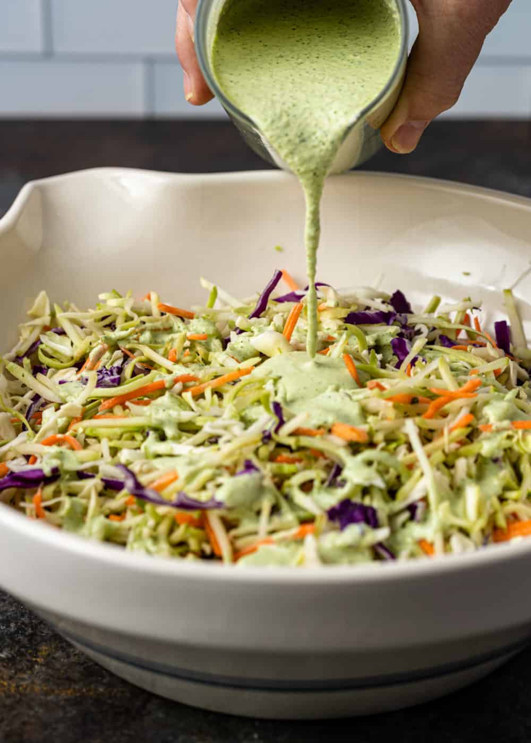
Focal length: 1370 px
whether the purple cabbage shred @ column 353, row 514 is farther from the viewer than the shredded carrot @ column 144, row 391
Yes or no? no
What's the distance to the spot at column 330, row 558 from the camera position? about 46.7cm
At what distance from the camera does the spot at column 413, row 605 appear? about 41.8cm
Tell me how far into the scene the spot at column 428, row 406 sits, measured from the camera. about 53.7cm
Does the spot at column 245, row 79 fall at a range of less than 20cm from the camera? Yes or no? no
